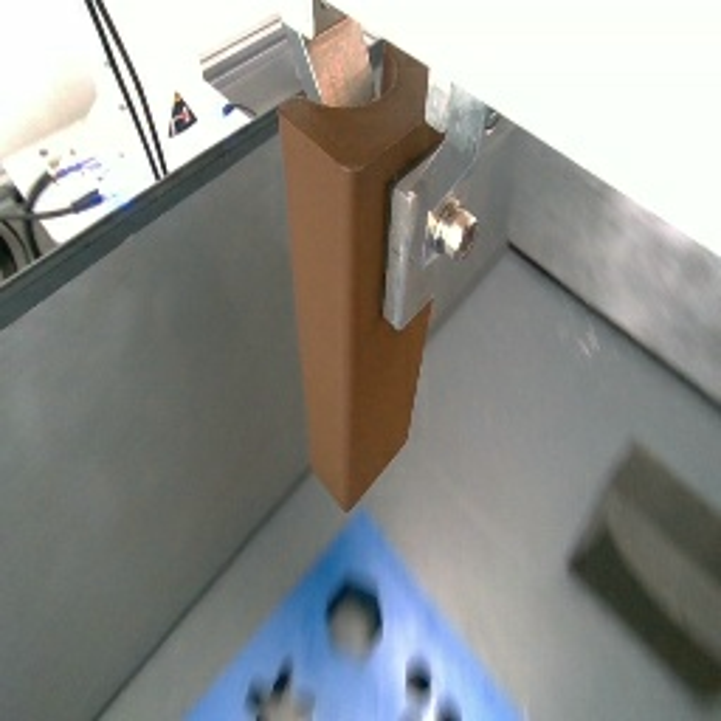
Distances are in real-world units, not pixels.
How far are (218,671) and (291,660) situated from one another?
80 millimetres

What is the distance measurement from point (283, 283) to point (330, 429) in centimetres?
22.5

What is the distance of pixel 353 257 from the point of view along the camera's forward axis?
0.125 m

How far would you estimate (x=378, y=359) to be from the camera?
0.540 ft

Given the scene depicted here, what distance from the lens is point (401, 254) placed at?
5.02 inches

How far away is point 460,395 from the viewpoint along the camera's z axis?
462 mm

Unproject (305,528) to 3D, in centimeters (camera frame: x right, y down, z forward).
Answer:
(-4.2, 11.1, 39.6)

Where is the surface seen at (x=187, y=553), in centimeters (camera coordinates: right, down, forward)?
(-13.4, 11.6, 35.6)

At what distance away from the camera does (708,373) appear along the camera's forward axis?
1.501 feet

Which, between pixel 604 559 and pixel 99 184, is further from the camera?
pixel 99 184

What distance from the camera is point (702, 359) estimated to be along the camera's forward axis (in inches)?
18.07

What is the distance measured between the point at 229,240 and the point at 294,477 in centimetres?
16.7

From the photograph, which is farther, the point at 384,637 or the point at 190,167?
the point at 190,167

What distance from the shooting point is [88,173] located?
20.64 inches

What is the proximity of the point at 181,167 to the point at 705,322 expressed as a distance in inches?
20.89

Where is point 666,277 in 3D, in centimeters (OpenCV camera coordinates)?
(33.8, -7.0, 47.0)

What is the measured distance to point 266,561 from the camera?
1.252ft

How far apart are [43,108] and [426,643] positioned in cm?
74.2

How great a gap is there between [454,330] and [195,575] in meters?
0.324

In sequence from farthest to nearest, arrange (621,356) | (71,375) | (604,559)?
1. (621,356)
2. (604,559)
3. (71,375)

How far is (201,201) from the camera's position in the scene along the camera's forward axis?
0.351 meters

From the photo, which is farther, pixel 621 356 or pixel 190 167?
pixel 621 356

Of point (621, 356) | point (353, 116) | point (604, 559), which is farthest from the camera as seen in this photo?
point (621, 356)
